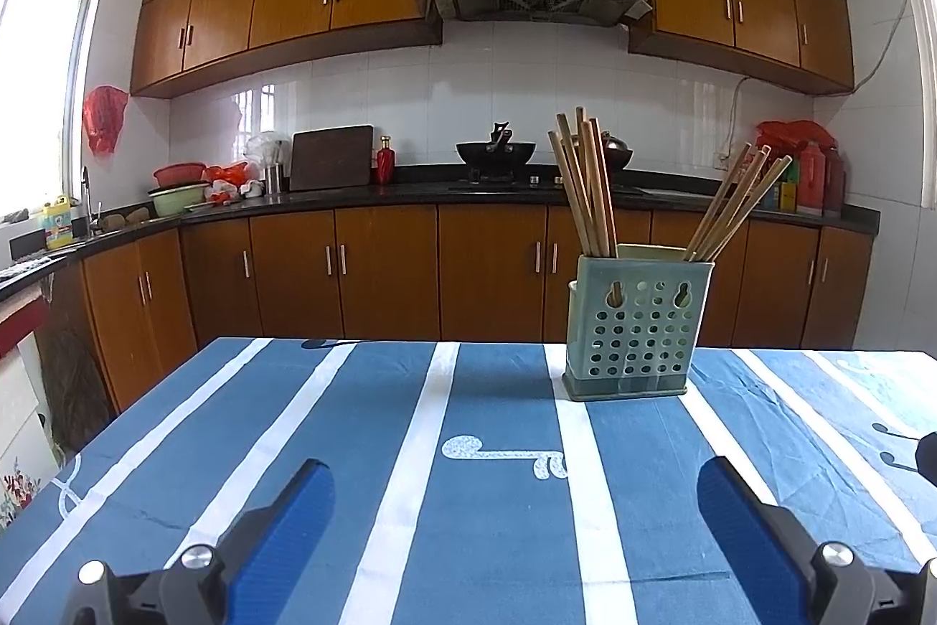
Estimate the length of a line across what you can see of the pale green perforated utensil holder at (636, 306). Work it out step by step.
Actual span: about 15.4 cm
Opposite edges: (633, 396), (643, 245)
Span in pixels = sqrt((643 - 633)^2 + (396 - 245)^2) = 151 px
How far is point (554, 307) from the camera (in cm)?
159.8
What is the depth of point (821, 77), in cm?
141.7
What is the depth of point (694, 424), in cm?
38.7
